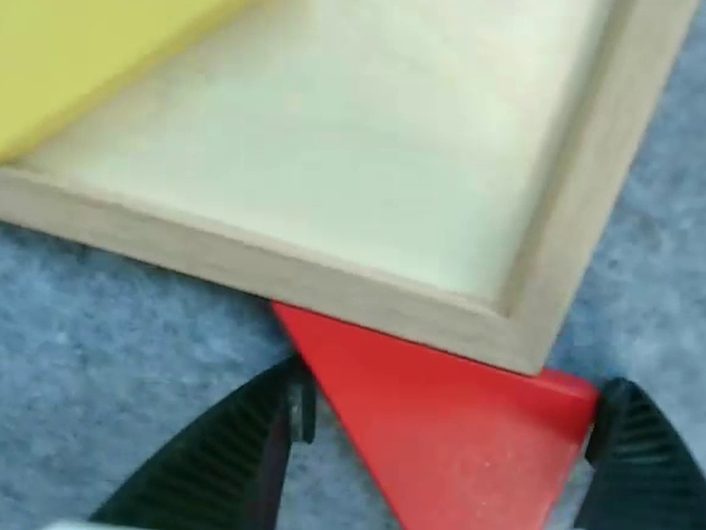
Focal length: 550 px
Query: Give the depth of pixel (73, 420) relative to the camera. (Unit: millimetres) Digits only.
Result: 122
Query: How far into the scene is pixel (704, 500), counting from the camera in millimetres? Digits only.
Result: 81
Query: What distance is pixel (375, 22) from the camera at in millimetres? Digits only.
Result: 95
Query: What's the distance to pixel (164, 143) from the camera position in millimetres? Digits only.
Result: 98
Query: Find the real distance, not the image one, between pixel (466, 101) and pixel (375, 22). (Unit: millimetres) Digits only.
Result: 21
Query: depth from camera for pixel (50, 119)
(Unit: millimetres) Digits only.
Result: 95
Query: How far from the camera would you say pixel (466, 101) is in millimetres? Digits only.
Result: 97
